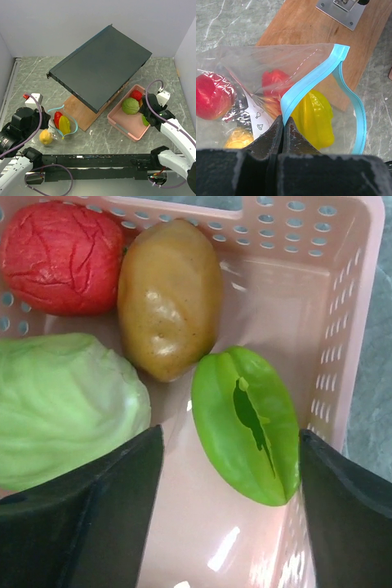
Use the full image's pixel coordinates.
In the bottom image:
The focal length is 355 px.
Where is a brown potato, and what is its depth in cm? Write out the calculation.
Location: (170, 298)
Endpoints: (164, 382), (175, 218)
Size in the image = √((175 − 164)² + (382 − 218)²) = 164 px
Actual size ≈ 9.0 cm
Distance = focal length × actual size ÷ size in the image = 355 × 9.0 ÷ 164 = 19.5 cm
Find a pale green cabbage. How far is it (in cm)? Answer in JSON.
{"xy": [37, 408], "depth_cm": 15.7}
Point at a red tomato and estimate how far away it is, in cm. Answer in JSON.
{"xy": [61, 256], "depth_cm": 18.3}
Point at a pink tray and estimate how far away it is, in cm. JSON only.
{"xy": [348, 318], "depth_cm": 16.0}
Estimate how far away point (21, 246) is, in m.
0.182
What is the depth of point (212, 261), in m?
0.189
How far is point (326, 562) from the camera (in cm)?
9.9
